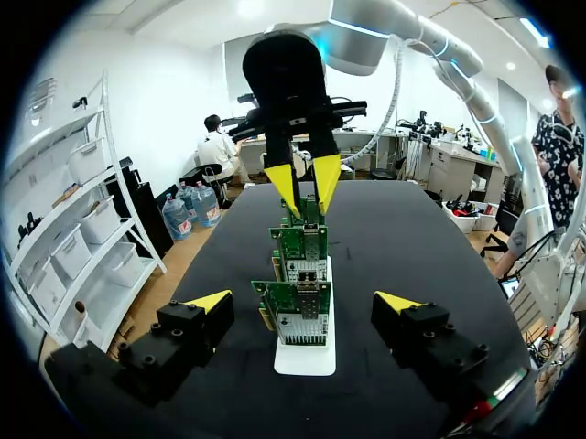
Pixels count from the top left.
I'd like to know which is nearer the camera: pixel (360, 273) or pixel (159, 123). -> Pixel (360, 273)
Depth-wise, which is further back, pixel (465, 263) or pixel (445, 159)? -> Pixel (445, 159)
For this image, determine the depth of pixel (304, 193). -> Roughly 654 millimetres
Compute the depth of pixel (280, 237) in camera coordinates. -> Roughly 215 millimetres
